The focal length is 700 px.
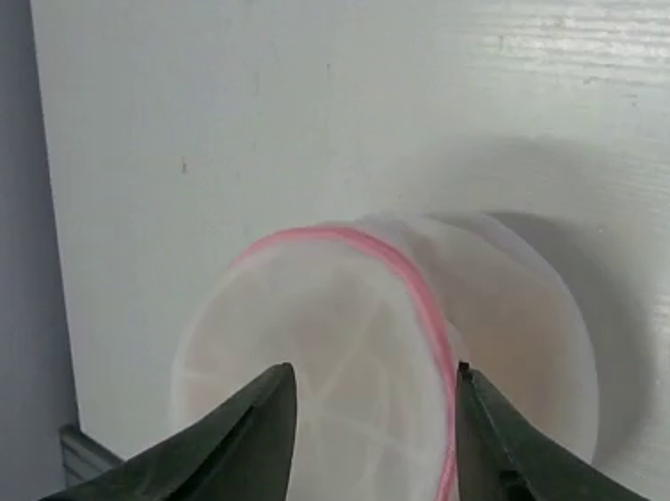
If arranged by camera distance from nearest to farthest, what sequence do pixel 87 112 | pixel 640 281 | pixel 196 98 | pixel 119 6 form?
1. pixel 640 281
2. pixel 196 98
3. pixel 119 6
4. pixel 87 112

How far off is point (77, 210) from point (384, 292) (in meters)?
0.477

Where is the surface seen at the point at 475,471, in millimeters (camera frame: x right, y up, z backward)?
(22, -35, -108)

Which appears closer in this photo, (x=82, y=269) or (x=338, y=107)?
(x=338, y=107)

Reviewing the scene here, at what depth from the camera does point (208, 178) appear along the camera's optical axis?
515mm

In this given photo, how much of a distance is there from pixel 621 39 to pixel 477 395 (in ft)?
0.746

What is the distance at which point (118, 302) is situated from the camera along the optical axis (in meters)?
0.645

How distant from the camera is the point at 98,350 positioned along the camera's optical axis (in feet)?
2.274

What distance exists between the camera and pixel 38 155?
2.355 feet

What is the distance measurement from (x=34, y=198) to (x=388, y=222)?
47.0cm

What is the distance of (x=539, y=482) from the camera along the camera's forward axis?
0.081m

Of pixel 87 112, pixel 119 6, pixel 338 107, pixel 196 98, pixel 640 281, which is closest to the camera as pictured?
pixel 640 281

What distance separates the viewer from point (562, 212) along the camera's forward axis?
325 millimetres

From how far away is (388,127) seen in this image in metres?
0.390

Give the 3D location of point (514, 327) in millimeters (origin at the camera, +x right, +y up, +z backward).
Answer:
(86, -37, -325)

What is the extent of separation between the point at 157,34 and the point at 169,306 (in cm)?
21.0

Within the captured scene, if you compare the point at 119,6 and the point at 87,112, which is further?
the point at 87,112

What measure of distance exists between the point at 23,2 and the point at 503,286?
566mm

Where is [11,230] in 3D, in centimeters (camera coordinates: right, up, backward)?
(-31.4, 1.9, -71.2)

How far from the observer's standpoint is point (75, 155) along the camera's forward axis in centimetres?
64.7

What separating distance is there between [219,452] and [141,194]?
51.1 cm

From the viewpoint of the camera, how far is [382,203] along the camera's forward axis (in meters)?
0.404

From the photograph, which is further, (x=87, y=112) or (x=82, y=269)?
(x=82, y=269)
